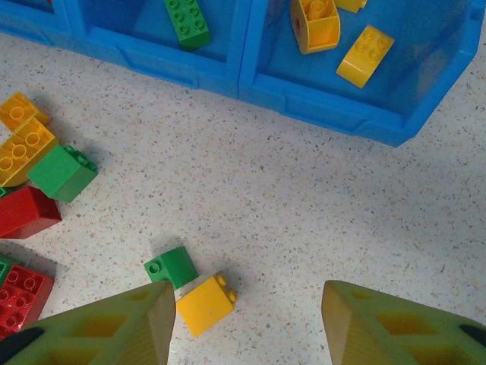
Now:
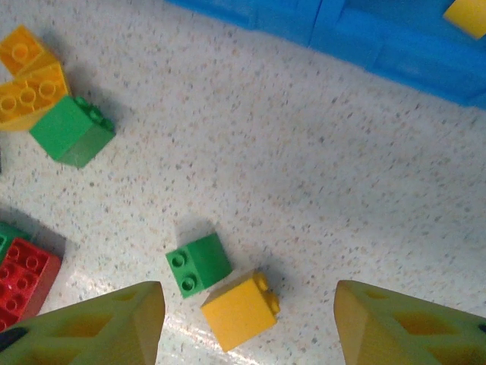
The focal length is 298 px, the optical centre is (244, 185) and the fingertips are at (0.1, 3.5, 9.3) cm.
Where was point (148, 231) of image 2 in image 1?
[128, 250]
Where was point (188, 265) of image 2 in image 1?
[162, 271]
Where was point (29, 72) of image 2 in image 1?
[25, 128]
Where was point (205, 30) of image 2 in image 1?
[167, 89]
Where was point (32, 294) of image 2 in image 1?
[28, 312]
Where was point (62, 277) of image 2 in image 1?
[54, 296]
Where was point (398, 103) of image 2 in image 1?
[315, 137]
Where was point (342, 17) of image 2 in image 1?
[256, 80]
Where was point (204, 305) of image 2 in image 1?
[177, 301]
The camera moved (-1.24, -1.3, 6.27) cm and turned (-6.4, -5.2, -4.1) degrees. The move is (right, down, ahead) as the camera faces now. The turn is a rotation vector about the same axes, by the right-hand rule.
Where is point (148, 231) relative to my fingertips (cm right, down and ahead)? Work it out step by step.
Same point in image 1: (128, 250)
Lens distortion: small
Without the rotation = (128, 250) rotated by (6.4, 5.2, 4.1) degrees = (157, 207)
Disparity in y = 207 - 231 = -24 px
Pixels from centre = 207 - 185 = 22 px
Depth = (focal length × move down - pixels from centre × move ahead) / disparity = (298 × (-1.3) - 22 × 6.27) / (-24) = (-387.4 - 137.94) / (-24) = -525.34 / (-24) = 21.9 cm
Right of the camera = (x - centre x) × depth / focal length = (148 - 244) × 21.9 / 298 = -7.1 cm
Down from the camera = (y - centre y) × depth / focal length = (231 - 185) × 21.9 / 298 = 3.4 cm
From the fingertips = (right, down, depth) - fingertips = (-7.1, 3.4, 21.9) - (0.1, 3.5, 9.3) = (-7.2, -0.1, 12.6) cm
If I closed now, would that point be between the fingertips? no
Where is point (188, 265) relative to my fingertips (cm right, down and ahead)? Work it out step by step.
Same point in image 1: (162, 271)
Lens distortion: small
Without the rotation = (162, 271) rotated by (6.4, 5.2, 4.1) degrees = (188, 230)
Disparity in y = 230 - 265 = -35 px
Pixels from centre = 230 - 185 = 45 px
Depth = (focal length × move down - pixels from centre × move ahead) / disparity = (298 × (-1.3) - 45 × 6.27) / (-35) = (-387.4 - 282.15) / (-35) = -669.55 / (-35) = 19.1 cm
Right of the camera = (x - centre x) × depth / focal length = (188 - 244) × 19.1 / 298 = -3.6 cm
Down from the camera = (y - centre y) × depth / focal length = (265 - 185) × 19.1 / 298 = 5.1 cm
From the fingertips = (right, down, depth) - fingertips = (-3.6, 5.1, 19.1) - (0.1, 3.5, 9.3) = (-3.7, 1.6, 9.8) cm
If I closed now, would that point be between the fingertips? no
